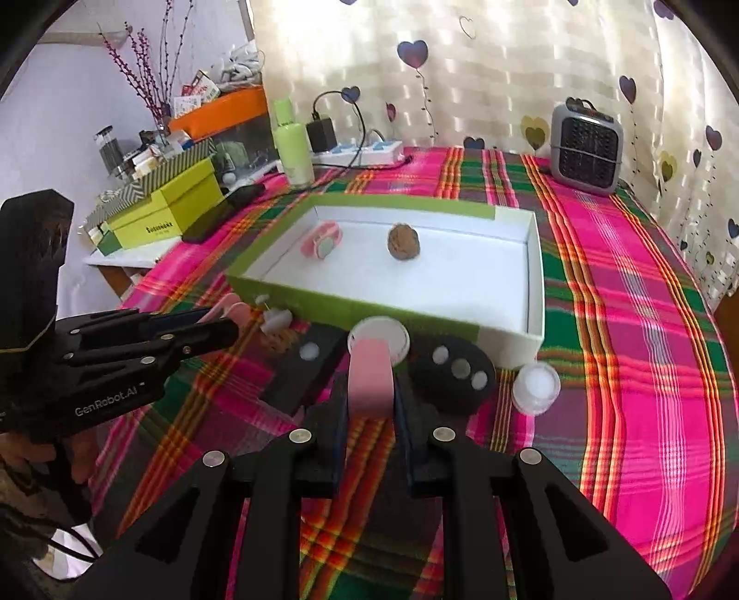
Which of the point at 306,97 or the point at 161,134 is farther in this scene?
the point at 161,134

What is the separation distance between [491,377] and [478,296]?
0.079m

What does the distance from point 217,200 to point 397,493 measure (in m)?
0.584

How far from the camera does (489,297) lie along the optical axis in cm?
20.1

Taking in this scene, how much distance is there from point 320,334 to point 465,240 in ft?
0.540

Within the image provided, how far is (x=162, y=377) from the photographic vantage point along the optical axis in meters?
0.099

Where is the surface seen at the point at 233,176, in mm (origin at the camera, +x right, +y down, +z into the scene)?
(-320, -320, 573)

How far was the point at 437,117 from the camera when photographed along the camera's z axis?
0.475 metres

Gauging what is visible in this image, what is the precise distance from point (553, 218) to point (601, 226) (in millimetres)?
70

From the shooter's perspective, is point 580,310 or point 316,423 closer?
point 316,423

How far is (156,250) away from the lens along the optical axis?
1.349ft

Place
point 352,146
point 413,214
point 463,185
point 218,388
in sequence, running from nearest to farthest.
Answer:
point 218,388 < point 413,214 < point 463,185 < point 352,146

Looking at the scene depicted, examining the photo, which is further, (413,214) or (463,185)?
(463,185)

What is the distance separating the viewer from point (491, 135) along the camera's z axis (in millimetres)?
461

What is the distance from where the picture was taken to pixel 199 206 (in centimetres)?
44.9

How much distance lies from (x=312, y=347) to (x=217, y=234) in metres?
0.304

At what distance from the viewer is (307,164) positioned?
40.8cm

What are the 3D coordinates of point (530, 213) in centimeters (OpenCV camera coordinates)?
(14.6, -8.6, 21.5)

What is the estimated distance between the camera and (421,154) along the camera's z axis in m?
0.467

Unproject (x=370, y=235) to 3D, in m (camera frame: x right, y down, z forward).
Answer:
(0.003, -0.077, 0.285)

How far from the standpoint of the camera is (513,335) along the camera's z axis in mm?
138

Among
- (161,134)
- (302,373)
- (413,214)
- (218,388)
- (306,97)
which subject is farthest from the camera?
(161,134)

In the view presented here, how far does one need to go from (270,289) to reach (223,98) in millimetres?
539
